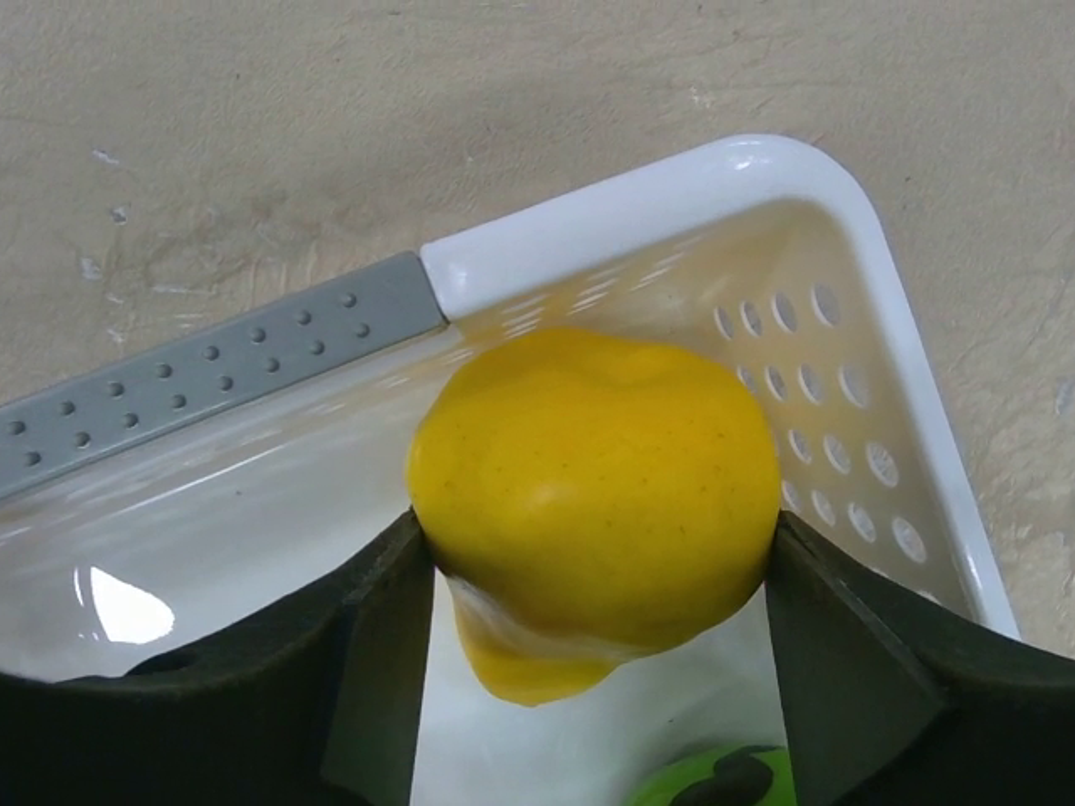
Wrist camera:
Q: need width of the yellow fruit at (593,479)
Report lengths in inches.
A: 2.5 in.
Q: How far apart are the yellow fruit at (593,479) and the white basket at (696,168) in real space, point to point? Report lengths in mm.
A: 49 mm.
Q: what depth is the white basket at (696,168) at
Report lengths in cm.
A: 10.2 cm.
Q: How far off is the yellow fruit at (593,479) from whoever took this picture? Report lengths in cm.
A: 11.5 cm.
